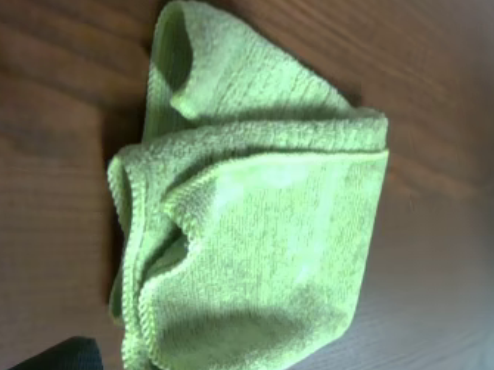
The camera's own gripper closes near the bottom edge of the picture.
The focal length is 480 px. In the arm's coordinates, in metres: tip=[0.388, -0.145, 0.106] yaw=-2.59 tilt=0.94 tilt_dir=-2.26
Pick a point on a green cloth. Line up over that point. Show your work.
Green cloth: at (247, 182)
Spot straight below the gripper: (47, 251)
Gap right in the image ≈ 0.068 m
Gap up in the image ≈ 0.018 m
Image right, in the arm's axes = (cos(yaw), sin(yaw)) = (cos(-2.59), sin(-2.59)) = (-0.852, -0.524)
Image up, in the arm's axes = (-sin(yaw), cos(yaw)) = (0.524, -0.852)
Move = gap right × image right + gap up × image up = 0.068 × (-0.852, -0.524) + 0.018 × (0.524, -0.852) = (-0.049, -0.051) m
Target = tip + move = (0.388, -0.145) + (-0.049, -0.051) = (0.339, -0.196) m
Length of the move = √((-0.049)² + (-0.051)²) = 0.071 m
Already lined up (within 0.02 m)? 0.071 ≥ 0.02, so no
